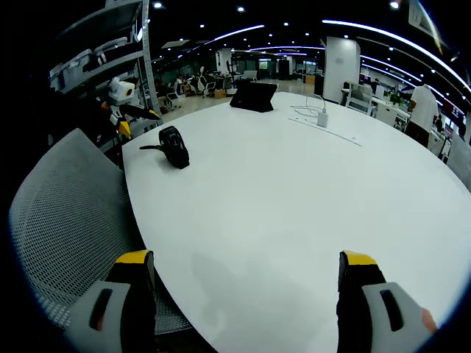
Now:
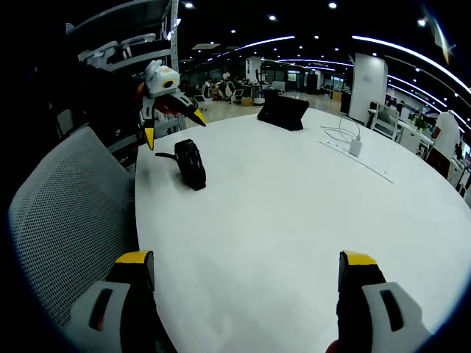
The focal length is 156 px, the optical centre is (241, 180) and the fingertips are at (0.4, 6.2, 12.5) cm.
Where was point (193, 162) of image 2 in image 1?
[177, 143]
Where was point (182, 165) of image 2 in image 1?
[167, 149]
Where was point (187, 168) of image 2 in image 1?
[171, 150]
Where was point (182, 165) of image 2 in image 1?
[166, 149]
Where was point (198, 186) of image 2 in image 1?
[183, 164]
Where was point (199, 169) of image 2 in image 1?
[182, 150]
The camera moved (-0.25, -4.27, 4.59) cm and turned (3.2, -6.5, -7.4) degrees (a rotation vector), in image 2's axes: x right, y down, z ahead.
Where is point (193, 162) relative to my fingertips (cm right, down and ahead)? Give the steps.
Same point in image 1: (177, 143)
Lens distortion: too large to triangulate
Estimated depth ~ 29.3 cm
Right of the camera ~ -9.3 cm
Down from the camera ~ -3.5 cm
Offset = (right, down, depth) - fingertips = (-9.3, -3.5, 29.3) - (0.4, 6.2, 12.5) = (-9.7, -9.7, 16.8) cm
Between the fingers? no
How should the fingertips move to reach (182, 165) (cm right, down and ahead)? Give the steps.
Same point in image 1: (167, 149)
Lens distortion: too large to triangulate
Estimated depth ~ 30.0 cm
Right of the camera ~ -11.9 cm
Down from the camera ~ -2.9 cm
Offset = (right, down, depth) - fingertips = (-11.9, -2.9, 30.0) - (0.4, 6.2, 12.5) = (-12.3, -9.1, 17.5) cm
Between the fingers? no
